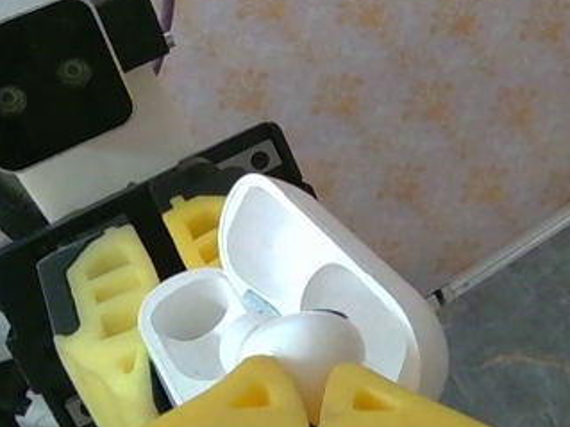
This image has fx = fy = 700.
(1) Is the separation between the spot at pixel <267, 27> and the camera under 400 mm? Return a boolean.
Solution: false
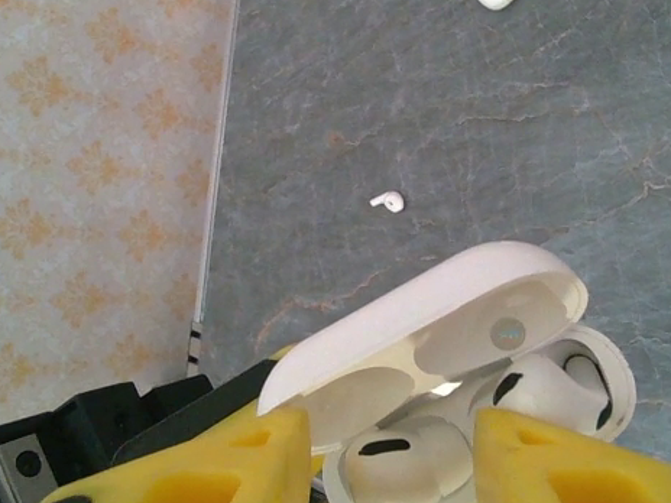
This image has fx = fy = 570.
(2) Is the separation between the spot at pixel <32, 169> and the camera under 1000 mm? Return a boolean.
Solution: true
